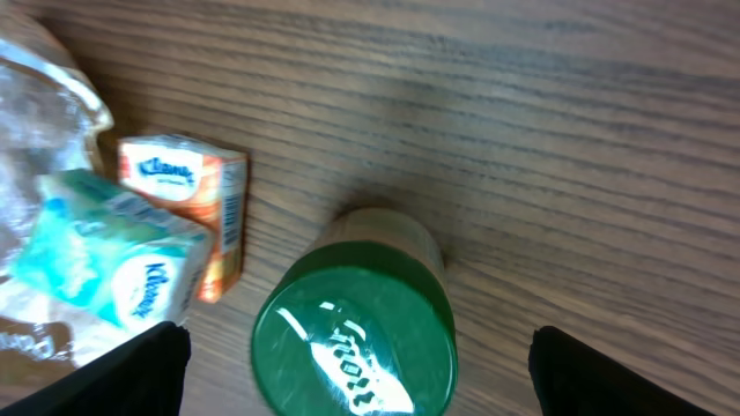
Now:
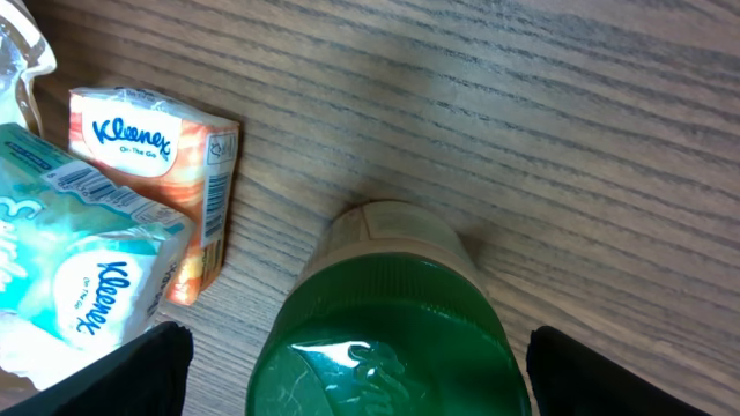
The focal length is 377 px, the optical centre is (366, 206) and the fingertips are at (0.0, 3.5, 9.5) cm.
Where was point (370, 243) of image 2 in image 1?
[342, 235]
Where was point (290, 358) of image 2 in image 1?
[278, 317]
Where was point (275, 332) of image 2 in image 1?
[268, 301]
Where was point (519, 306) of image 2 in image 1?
[492, 291]
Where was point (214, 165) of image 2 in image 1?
[228, 188]
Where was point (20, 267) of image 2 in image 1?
[90, 271]
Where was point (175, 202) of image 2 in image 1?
[199, 219]
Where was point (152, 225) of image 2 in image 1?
[182, 235]
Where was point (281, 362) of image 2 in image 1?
[272, 320]
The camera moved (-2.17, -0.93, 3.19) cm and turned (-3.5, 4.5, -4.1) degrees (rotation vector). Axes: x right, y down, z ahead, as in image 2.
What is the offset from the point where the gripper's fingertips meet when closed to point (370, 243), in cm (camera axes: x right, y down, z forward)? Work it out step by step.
In image 1: (342, 235)
Lens distortion: small
Corrected for the turn = (342, 235) rotated by (3.5, -4.5, 4.1) degrees = (311, 209)
Parallax in x = 311 - 370 = -59 px
Pixels from centre = 311 - 366 = -55 px
Depth = (focal length * move right - pixels from centre * move ahead) / parallax = (377 * (-2.17) - (-55) * 3.19) / (-59) = (-818.09 - (-175.45)) / (-59) = -642.64 / (-59) = 10.9 cm
Right of the camera = (x - centre x) * depth / focal length = (370 - 366) * 10.9 / 377 = 0.1 cm
Down from the camera = (y - centre y) * depth / focal length = (243 - 206) * 10.9 / 377 = 1.1 cm
Offset = (right, down, depth) - fingertips = (0.1, 1.1, 10.9) - (0.0, 3.5, 9.5) = (0.1, -2.4, 1.4) cm
Between the fingers? no
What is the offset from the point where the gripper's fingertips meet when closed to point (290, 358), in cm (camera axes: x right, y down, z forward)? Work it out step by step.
In image 1: (278, 317)
Lens distortion: small
Corrected for the turn = (278, 317) rotated by (3.5, -4.5, 4.1) degrees = (241, 287)
Parallax in y = 287 - 358 = -71 px
Pixels from centre = 287 - 206 = 81 px
Depth = (focal length * move down - pixels from centre * move ahead) / parallax = (377 * (-0.93) - 81 * 3.19) / (-71) = (-350.61 - 258.39) / (-71) = -609 / (-71) = 8.6 cm
Right of the camera = (x - centre x) * depth / focal length = (290 - 366) * 8.6 / 377 = -1.7 cm
Down from the camera = (y - centre y) * depth / focal length = (358 - 206) * 8.6 / 377 = 3.5 cm
Offset = (right, down, depth) - fingertips = (-1.7, 3.5, 8.6) - (0.0, 3.5, 9.5) = (-1.7, 0.0, -0.9) cm
Between the fingers? yes
